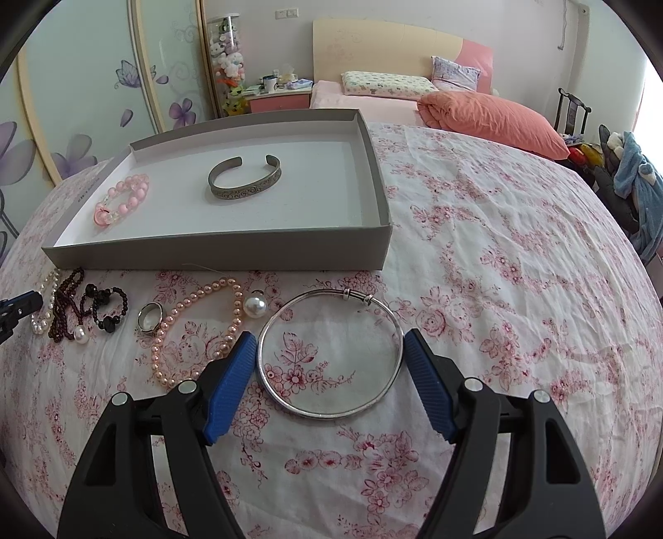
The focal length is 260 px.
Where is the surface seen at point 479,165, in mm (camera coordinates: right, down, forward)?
(173, -120, 244)

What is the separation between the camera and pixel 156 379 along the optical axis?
4.17 inches

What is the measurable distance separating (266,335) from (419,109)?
1.490 meters

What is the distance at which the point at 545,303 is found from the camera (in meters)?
0.131

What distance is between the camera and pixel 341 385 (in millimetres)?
110

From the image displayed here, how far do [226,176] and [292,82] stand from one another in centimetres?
187.5

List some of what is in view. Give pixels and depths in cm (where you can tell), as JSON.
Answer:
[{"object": "silver cuff", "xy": [244, 187], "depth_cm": 19.2}, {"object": "metal ring", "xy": [149, 317]}, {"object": "thin silver bangle", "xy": [356, 295]}, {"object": "grey tray", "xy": [215, 251], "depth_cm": 13.3}, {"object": "pink pearl strand", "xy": [194, 315]}]

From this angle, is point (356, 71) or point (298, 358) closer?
point (298, 358)

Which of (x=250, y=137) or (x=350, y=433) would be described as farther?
(x=250, y=137)

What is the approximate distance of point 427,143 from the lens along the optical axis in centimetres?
27.0

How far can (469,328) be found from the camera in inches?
4.92

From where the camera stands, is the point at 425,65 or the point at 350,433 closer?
the point at 350,433

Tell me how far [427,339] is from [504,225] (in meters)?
0.133

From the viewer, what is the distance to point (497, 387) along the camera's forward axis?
0.336 ft

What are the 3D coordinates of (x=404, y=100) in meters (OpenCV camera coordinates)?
(0.463, -1.066, 1.315)

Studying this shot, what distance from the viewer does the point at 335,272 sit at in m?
0.149

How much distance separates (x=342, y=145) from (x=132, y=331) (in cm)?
25.4

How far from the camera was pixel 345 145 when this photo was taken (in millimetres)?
250
